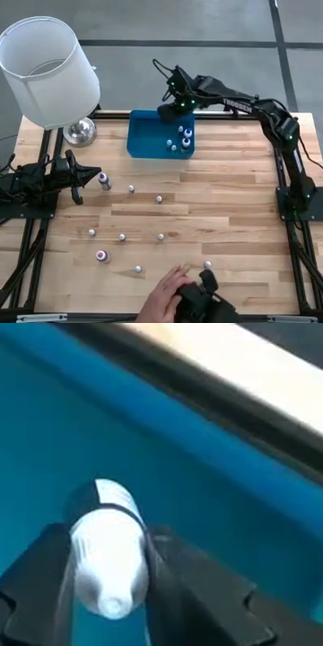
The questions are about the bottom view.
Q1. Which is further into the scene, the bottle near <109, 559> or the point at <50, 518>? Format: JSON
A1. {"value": "point at <50, 518>"}

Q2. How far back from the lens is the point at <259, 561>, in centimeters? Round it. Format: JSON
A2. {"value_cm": 21}

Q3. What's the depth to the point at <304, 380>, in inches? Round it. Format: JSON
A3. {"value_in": 8}

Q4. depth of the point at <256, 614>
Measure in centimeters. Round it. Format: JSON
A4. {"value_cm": 7}

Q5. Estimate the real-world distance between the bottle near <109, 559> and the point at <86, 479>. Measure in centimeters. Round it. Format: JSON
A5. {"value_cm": 12}

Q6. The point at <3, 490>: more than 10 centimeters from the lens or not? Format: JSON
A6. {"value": true}

